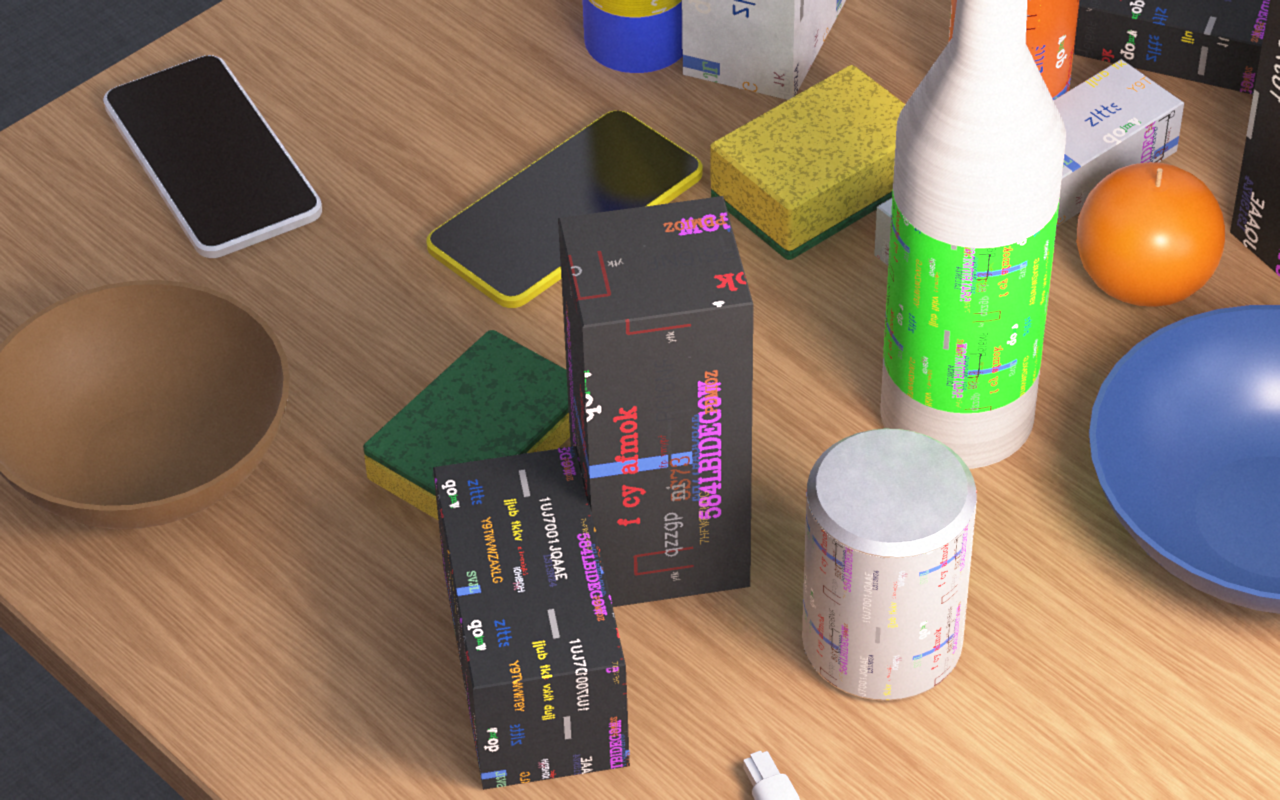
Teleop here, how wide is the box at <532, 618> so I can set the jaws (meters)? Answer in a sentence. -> A gripper closing on the box at <532, 618> needs an opening of about 0.07 m.
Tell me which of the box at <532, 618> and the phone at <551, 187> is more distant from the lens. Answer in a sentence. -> Of the box at <532, 618> and the phone at <551, 187>, the camera is farther from the phone.
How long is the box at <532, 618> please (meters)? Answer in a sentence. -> The object referred to as the box at <532, 618> is roughly 0.15 m long.
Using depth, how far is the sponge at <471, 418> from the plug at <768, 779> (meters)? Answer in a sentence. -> The sponge at <471, 418> and the plug at <768, 779> sit about 0.25 m from each other.
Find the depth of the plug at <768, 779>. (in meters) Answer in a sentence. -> In camera coordinates, the plug at <768, 779> has a depth of 1.32 m.
